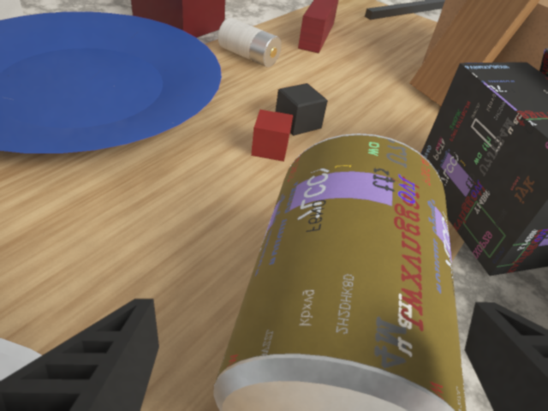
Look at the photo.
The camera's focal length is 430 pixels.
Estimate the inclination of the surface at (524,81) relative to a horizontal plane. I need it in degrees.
0 degrees.
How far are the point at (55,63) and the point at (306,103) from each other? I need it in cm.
19.7 cm.
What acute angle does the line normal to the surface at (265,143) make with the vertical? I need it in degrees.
90 degrees.
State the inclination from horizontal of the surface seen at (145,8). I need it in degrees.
90 degrees.
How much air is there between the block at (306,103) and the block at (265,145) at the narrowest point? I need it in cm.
0.7 cm.
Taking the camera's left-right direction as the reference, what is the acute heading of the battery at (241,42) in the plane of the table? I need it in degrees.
36 degrees.
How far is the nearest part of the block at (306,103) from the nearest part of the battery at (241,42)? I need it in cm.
6.7 cm.
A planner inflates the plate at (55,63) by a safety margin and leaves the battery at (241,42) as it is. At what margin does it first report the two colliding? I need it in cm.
2.3 cm.
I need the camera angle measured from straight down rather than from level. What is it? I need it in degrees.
47 degrees.
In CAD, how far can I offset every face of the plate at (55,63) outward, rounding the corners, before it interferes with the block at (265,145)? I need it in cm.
3.5 cm.
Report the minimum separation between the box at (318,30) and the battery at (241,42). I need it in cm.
3.5 cm.
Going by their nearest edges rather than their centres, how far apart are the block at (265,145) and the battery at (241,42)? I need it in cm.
9.7 cm.
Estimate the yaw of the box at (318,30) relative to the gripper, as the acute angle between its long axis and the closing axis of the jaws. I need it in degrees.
74 degrees.
